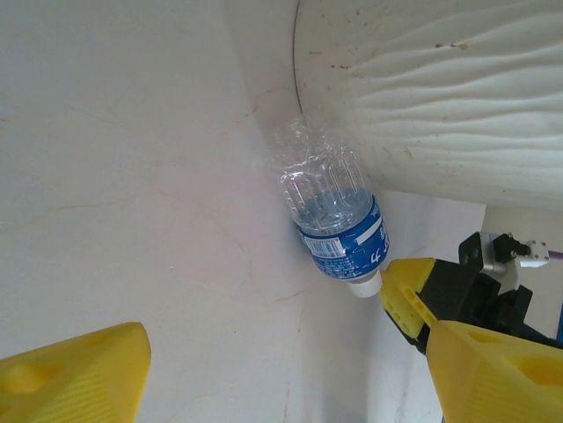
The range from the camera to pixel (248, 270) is 25.4 centimeters.
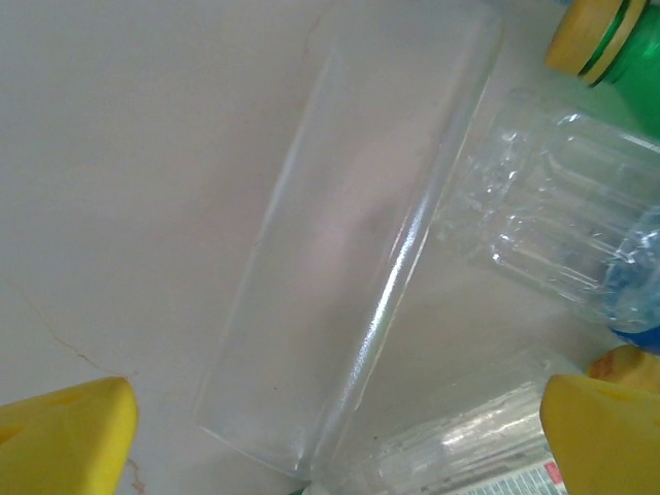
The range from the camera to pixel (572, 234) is 17.3 centimeters.
